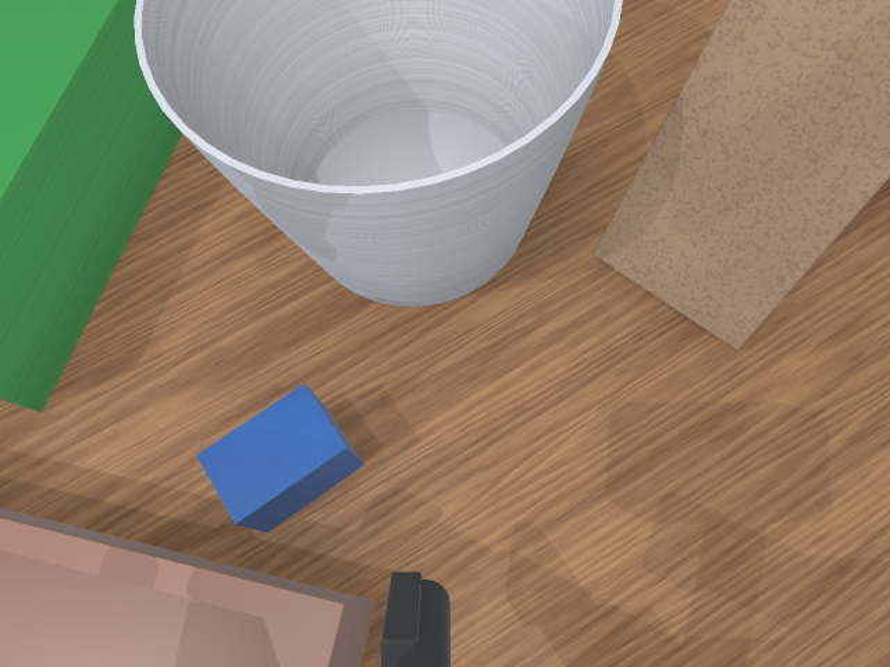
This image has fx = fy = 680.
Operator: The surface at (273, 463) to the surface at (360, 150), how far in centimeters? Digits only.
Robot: 13.9
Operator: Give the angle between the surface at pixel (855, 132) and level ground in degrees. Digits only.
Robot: 63
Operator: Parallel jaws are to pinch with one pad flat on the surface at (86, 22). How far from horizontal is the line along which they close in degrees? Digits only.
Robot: 90
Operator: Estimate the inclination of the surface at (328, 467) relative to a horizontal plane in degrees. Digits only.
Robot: 89
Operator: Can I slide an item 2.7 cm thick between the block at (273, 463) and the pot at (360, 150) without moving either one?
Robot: Yes.
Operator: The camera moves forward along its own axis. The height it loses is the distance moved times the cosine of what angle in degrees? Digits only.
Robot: 21
